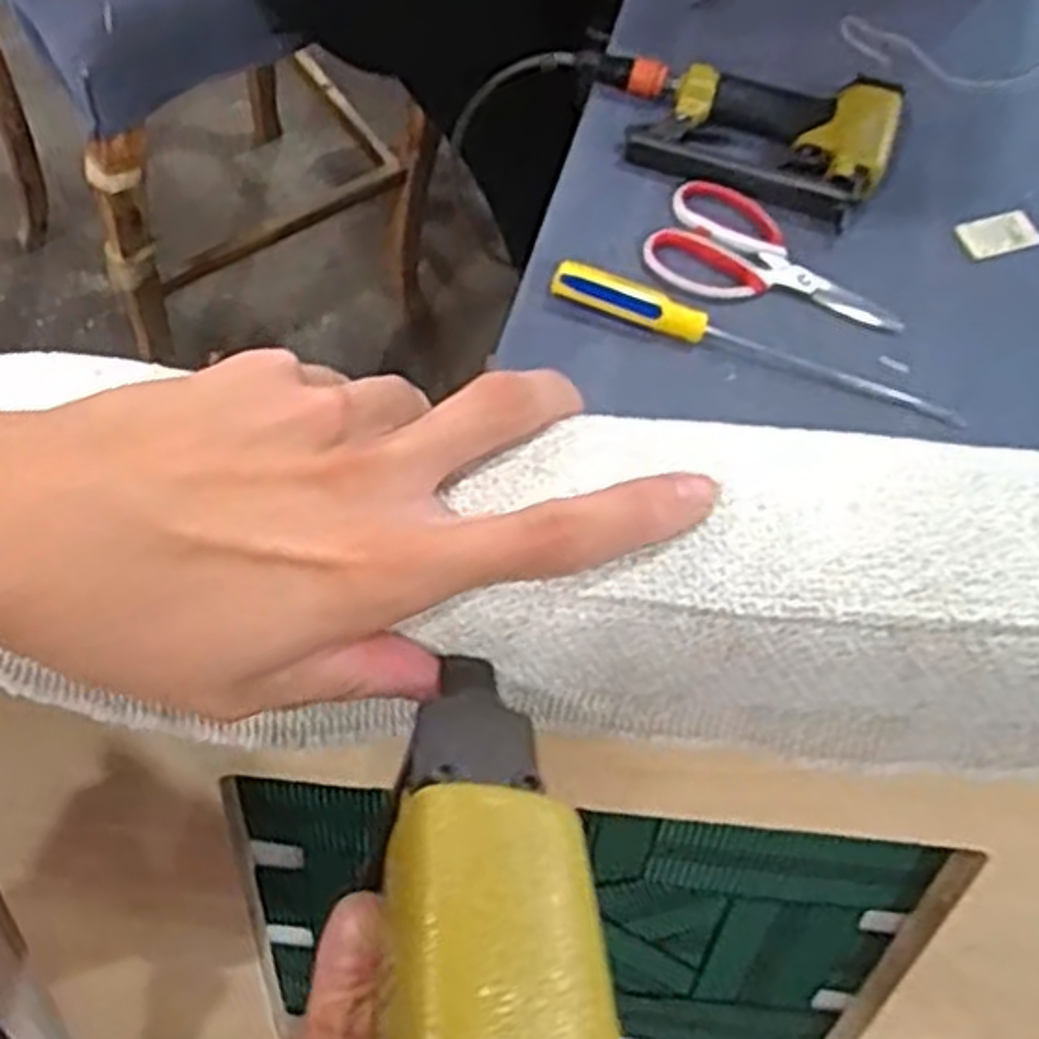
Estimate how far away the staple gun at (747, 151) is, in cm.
91.0
